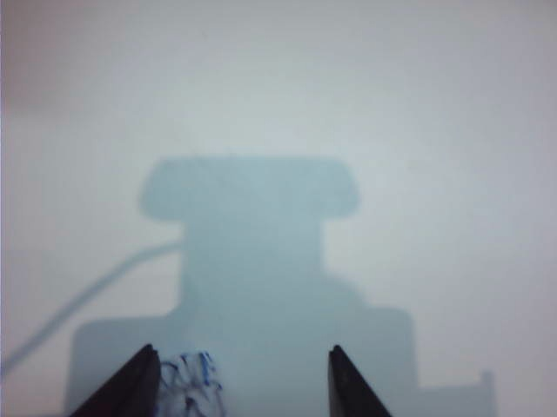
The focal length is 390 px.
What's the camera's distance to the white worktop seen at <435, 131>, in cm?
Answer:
18.0 centimetres.
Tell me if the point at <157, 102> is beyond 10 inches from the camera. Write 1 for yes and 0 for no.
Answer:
0
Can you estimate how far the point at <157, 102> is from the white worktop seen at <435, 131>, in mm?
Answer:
122 millimetres.
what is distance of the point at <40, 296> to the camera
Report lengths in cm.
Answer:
14.0 centimetres.
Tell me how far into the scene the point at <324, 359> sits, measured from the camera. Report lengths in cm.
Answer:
15.0 centimetres.
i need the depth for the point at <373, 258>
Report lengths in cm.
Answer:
16.2 centimetres.
